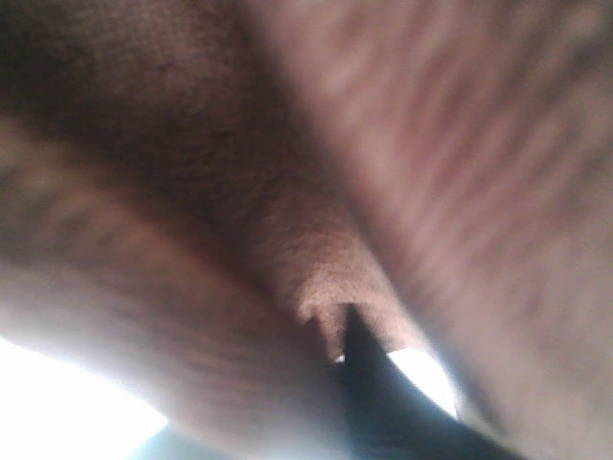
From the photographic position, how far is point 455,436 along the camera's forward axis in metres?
0.066

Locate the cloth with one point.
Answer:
[288,192]
